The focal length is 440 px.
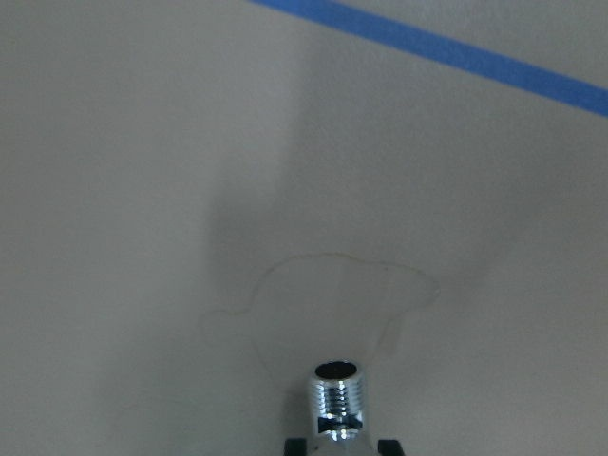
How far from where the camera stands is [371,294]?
202 mm

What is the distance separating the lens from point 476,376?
0.203m

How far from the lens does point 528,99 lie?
187 millimetres

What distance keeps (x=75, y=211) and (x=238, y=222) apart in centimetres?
7.9

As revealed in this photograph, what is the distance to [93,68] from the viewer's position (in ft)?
0.653

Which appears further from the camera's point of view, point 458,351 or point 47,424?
point 47,424

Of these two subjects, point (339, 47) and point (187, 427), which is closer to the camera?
point (339, 47)

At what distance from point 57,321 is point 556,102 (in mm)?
251

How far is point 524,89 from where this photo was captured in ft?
0.611

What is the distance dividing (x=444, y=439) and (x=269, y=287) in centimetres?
11.0

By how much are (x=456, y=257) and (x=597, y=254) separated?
0.061 m

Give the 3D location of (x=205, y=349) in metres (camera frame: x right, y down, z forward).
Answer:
(-0.047, 0.059, 0.211)

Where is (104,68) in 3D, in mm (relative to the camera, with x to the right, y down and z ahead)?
(-90, -72, 199)

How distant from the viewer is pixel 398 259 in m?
0.199

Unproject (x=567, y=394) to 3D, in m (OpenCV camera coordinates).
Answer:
(0.121, 0.077, 0.201)

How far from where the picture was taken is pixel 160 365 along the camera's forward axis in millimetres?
214

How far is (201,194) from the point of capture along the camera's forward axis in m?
0.202

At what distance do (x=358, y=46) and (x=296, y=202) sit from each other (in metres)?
0.073

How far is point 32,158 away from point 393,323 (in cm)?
18.7

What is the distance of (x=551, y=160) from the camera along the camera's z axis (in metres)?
0.189
